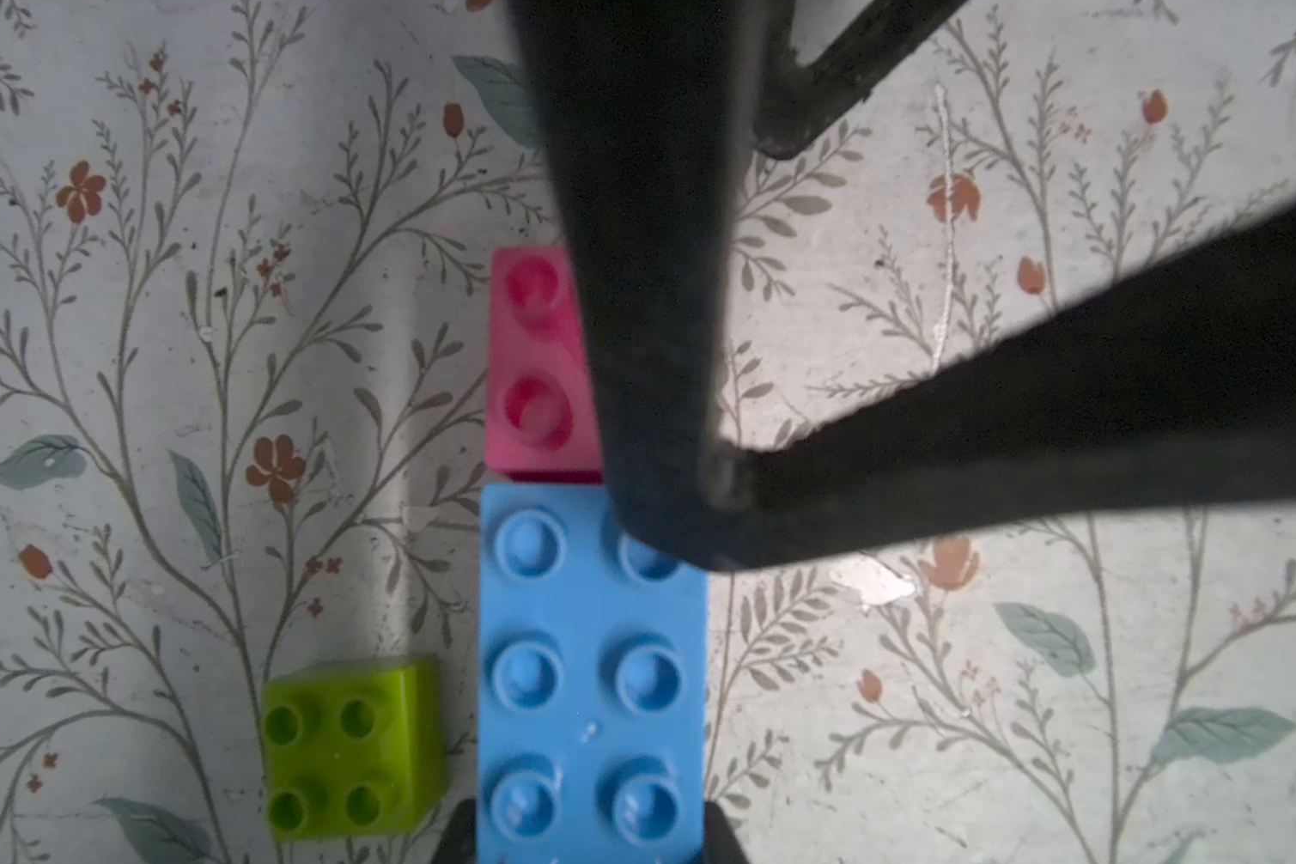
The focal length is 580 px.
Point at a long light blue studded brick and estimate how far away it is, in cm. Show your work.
Location: (593, 610)
Opposite edges: (479, 726), (702, 728)
Size in pixels = sqrt((702 - 479)^2 + (728 - 726)^2) = 223 px
Real size ≈ 3.1 cm
Distance from the camera = focal length * real size / size in pixels = 580 * 3.1 / 223 = 8.1 cm
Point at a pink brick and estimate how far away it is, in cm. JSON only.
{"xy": [541, 406], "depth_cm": 8.8}
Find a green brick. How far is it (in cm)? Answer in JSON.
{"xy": [352, 717], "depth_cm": 12.1}
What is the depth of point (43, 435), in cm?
15.2
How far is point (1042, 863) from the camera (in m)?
0.13
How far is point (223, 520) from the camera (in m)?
0.15
